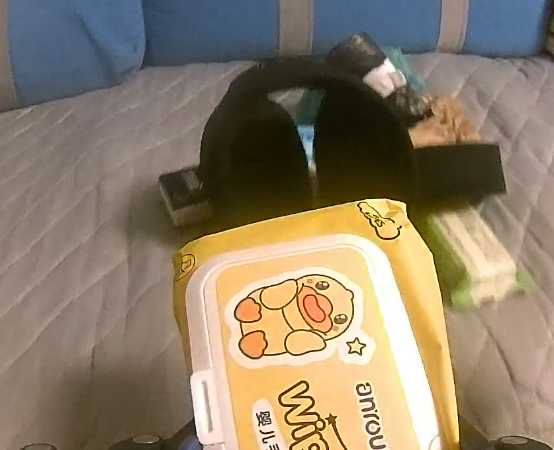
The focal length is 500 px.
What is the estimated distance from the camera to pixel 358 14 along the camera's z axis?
580 mm

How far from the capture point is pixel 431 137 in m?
0.40

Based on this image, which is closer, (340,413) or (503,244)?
(340,413)

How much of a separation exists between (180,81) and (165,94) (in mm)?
33

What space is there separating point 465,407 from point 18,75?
59.1cm

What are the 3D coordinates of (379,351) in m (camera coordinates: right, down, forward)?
(0.024, 0.030, 0.113)

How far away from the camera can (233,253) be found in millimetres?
134

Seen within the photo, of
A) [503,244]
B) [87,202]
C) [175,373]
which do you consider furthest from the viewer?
[87,202]

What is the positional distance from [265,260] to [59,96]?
0.54m

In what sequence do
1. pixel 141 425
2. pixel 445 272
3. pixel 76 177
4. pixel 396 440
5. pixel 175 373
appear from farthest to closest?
pixel 76 177 → pixel 445 272 → pixel 175 373 → pixel 141 425 → pixel 396 440

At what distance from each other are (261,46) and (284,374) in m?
0.55

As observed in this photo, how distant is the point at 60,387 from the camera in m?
0.27

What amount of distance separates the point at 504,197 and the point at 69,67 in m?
0.50

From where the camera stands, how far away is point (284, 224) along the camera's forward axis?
13.9cm

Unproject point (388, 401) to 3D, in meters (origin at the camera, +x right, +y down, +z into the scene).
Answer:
(0.025, 0.040, 0.106)

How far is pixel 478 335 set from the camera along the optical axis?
28.7cm

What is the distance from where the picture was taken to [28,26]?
50.2 centimetres

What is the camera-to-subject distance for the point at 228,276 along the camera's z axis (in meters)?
0.13

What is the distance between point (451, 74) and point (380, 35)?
0.11m

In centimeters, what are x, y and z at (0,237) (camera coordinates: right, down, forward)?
(-23.7, 0.2, 37.6)

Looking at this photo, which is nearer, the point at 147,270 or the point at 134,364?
the point at 134,364

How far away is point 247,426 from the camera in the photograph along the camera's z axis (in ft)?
0.34

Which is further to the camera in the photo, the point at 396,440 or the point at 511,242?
the point at 511,242
